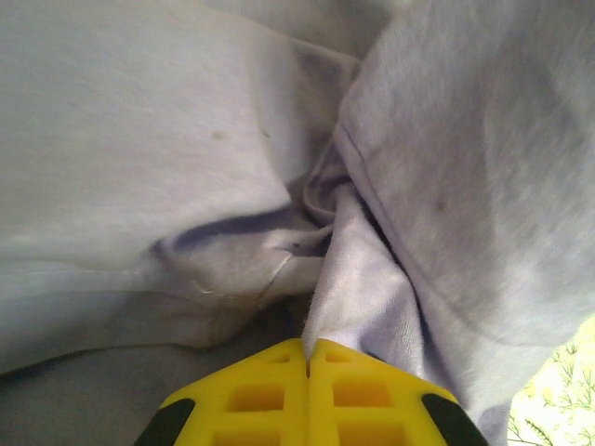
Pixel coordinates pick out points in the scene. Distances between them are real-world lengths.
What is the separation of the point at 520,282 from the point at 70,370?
0.121m

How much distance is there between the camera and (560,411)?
0.658ft

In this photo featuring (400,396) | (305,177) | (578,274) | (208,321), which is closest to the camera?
(400,396)

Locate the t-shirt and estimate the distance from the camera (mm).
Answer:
(446,185), 99 mm

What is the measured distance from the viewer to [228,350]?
116 millimetres

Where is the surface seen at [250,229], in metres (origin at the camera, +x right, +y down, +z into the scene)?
(-0.017, 0.002, 0.121)

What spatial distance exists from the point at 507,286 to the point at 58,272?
0.382 feet

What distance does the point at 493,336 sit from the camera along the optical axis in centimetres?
9.8

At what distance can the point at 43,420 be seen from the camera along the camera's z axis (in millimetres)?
91

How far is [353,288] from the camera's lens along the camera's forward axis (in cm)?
9.8

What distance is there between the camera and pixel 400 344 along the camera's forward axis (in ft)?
0.328

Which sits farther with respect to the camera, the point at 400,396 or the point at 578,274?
the point at 578,274

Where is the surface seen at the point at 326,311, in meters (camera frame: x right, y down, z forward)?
(0.006, 0.022, 0.090)

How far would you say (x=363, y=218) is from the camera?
0.369ft

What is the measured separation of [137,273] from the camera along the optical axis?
4.11 inches

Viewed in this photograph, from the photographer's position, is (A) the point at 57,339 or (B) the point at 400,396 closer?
(B) the point at 400,396

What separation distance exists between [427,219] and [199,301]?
0.236 ft

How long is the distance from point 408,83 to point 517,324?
2.88 inches
